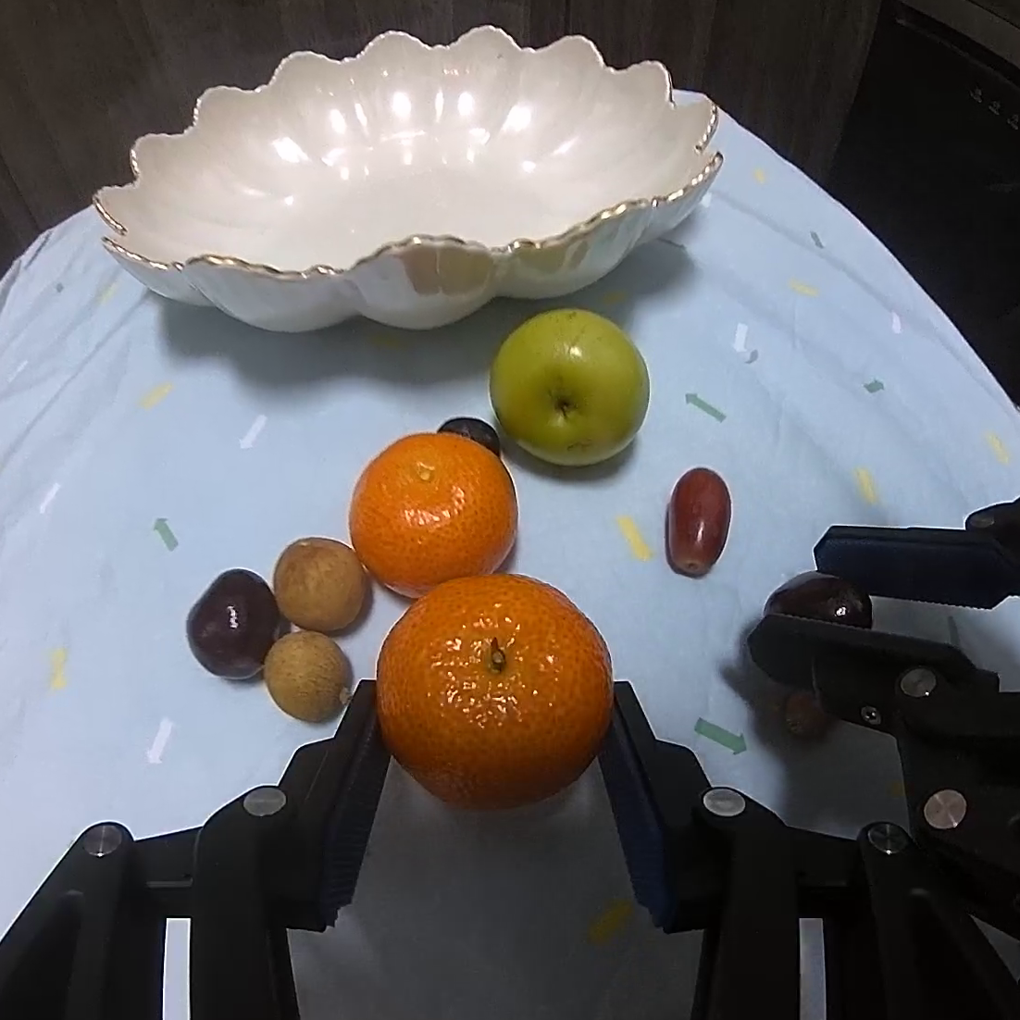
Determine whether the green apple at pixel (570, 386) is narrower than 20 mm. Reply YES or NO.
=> NO
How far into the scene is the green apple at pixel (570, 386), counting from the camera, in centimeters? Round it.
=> 15 cm
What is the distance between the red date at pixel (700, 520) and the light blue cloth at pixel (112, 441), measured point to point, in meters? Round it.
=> 0.22 m
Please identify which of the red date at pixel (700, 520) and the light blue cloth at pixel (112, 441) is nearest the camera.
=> The red date
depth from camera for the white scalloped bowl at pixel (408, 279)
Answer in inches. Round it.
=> 6 in
